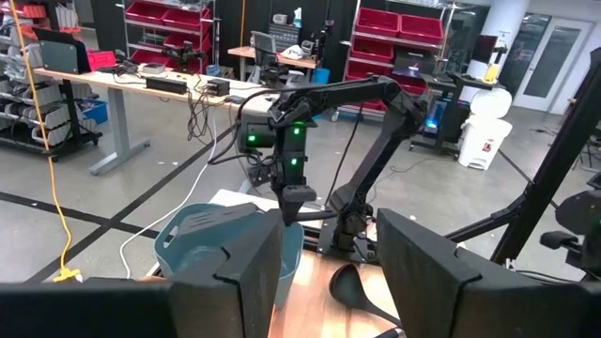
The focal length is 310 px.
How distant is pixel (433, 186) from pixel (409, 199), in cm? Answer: 46.9
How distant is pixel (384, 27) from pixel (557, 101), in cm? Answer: 342.6
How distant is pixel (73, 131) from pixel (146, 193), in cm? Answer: 102.6
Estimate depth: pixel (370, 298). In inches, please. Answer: 26.4
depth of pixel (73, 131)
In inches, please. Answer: 105.7
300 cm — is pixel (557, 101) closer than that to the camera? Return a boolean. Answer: false
